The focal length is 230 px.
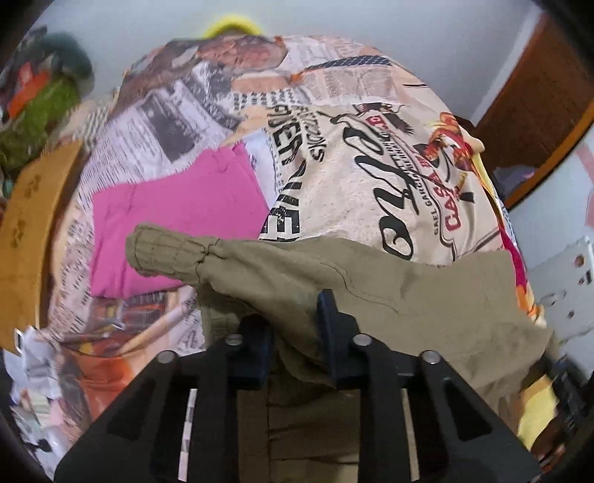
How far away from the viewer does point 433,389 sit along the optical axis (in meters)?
0.050

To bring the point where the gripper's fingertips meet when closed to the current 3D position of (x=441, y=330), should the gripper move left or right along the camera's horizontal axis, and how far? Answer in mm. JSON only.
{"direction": "right", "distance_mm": 123}

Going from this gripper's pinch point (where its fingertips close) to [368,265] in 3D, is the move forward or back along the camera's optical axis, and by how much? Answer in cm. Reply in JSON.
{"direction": "forward", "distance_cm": 3.1}

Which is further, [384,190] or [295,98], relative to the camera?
[295,98]

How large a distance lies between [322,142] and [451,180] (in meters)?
0.227

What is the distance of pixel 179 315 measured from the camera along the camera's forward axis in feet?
0.638

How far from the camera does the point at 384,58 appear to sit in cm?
37.2

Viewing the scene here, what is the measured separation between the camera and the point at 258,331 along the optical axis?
0.285 ft

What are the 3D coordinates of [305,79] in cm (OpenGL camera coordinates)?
(1.5, 32.0, -37.5)

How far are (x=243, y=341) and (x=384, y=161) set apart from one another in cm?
26.0

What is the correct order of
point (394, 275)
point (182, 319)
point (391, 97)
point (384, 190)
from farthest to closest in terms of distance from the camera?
point (391, 97)
point (384, 190)
point (182, 319)
point (394, 275)

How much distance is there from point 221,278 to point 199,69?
0.456 meters

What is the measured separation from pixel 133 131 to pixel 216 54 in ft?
0.818

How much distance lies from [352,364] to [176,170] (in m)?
0.353

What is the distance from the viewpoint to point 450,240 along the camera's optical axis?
0.868 ft

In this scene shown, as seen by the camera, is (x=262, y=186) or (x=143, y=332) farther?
(x=262, y=186)

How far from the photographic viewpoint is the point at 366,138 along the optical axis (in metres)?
0.270

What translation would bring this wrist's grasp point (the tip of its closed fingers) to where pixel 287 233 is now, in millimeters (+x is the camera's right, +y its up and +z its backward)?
(-10, 41, -85)

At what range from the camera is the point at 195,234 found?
0.782ft

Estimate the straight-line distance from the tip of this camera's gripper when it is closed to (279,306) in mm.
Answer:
30

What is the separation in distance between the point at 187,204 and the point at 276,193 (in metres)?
0.113

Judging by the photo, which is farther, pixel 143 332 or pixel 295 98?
pixel 295 98

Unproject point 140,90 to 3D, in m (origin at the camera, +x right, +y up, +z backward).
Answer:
(-0.323, 0.305, -0.307)

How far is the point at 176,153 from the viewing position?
0.318m

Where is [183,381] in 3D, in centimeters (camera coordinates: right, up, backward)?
(-4.0, -5.0, -6.2)

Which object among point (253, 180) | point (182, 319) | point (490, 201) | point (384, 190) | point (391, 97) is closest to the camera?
point (182, 319)

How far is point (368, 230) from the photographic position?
21.4 cm
